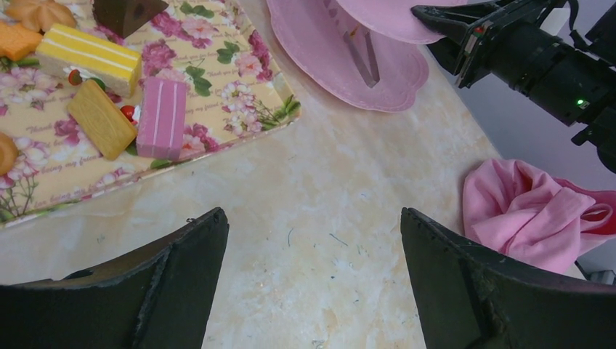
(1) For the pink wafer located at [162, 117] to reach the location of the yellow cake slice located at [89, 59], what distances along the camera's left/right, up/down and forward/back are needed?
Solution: Left by 53 millimeters, then up by 44 millimeters, then back by 11 millimeters
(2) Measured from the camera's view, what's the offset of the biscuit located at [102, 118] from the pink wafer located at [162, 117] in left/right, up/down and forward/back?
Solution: Left by 39 millimeters, then down by 4 millimeters, then back by 17 millimeters
